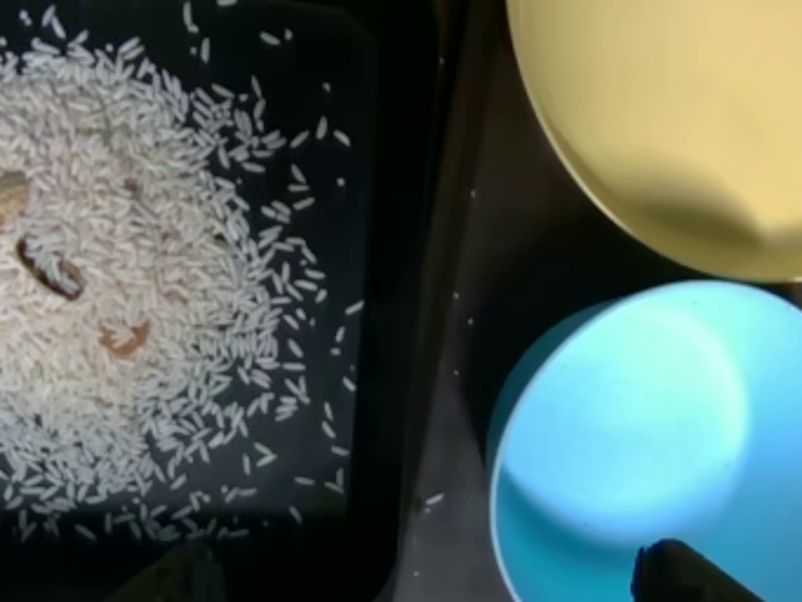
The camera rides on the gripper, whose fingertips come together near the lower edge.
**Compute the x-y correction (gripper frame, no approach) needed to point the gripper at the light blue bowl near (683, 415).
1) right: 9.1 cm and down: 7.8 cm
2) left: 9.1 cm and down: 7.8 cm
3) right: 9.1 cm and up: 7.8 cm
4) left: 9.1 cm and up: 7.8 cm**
1)

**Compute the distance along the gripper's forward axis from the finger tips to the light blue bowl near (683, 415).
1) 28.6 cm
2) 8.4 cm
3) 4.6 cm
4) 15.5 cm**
4)

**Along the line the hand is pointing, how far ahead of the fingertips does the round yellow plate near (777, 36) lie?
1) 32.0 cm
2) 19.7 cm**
2)

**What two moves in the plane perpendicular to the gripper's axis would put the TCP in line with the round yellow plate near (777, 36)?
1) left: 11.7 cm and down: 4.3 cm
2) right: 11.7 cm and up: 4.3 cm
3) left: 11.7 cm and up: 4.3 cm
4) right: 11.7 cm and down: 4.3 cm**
2)

